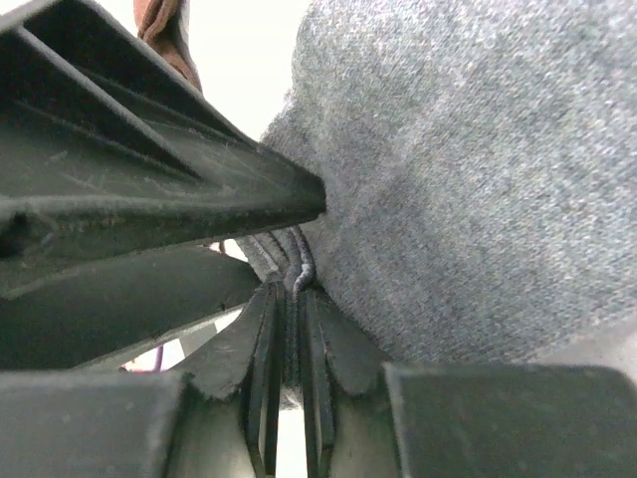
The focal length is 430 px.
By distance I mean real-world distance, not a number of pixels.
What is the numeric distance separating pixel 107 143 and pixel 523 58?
0.274 feet

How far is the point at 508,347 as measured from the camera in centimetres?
8.1

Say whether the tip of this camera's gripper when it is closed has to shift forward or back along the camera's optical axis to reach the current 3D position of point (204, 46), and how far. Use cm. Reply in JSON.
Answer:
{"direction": "forward", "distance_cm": 5.6}

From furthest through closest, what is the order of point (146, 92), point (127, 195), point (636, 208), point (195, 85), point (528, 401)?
point (195, 85) → point (146, 92) → point (127, 195) → point (636, 208) → point (528, 401)

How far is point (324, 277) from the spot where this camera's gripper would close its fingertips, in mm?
22

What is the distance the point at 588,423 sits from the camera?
0.031 meters

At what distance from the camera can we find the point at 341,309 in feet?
0.404

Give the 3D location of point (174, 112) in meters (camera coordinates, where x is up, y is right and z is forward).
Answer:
(0.033, -0.038, 0.112)

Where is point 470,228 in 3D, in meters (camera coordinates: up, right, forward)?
(0.002, 0.028, 0.082)

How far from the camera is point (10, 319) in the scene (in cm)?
10.7

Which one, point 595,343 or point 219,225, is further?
point 219,225

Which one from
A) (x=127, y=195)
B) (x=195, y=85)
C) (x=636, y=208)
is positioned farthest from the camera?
(x=195, y=85)

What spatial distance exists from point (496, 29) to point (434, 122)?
0.019m

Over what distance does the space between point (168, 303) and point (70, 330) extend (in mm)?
28

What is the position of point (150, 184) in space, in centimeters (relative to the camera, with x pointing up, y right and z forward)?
(1.2, -3.7, 9.3)

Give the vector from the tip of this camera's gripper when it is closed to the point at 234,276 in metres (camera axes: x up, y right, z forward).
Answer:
(0.005, -0.020, 0.001)

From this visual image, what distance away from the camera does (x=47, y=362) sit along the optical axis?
0.343 ft

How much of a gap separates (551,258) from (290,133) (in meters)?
0.089

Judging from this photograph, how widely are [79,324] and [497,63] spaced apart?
0.380 feet

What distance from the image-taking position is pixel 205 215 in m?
0.093

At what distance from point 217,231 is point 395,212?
41 mm

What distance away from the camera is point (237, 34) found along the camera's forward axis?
0.560 ft

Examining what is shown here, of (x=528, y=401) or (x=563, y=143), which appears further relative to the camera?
(x=563, y=143)

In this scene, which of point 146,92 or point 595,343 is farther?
point 146,92

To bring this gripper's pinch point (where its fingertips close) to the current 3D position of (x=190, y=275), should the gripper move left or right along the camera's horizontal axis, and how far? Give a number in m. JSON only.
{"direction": "left", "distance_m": 0.033}

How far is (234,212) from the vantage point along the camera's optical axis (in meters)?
0.099

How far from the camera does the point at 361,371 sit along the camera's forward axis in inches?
2.90
